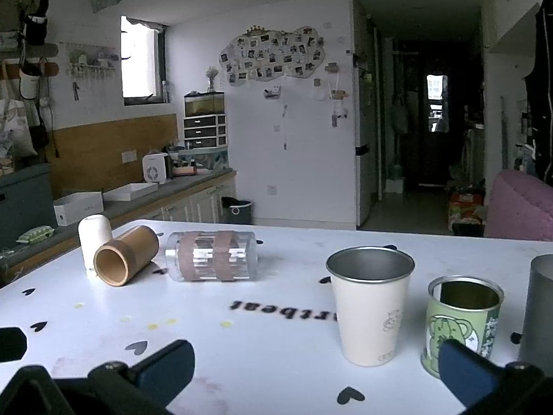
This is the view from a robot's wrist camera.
> Tracing a straight line with your finger from the white metal cup at (369, 306) toward the green elephant can at (462, 320), do you move left or right?
A: right
B: left
A
> Does moving the green elephant can at (462, 320) to the image centre require decreasing its x-coordinate?
A: yes
B: no
A
